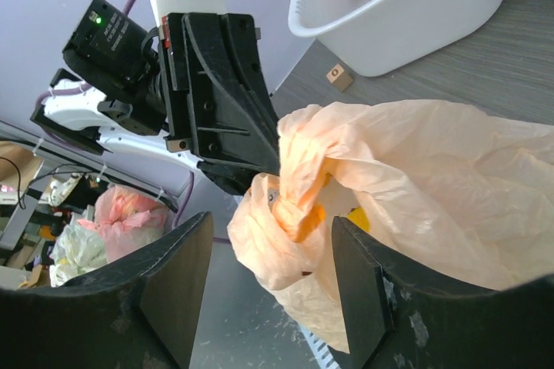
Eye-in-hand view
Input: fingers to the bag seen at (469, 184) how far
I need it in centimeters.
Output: 12.2
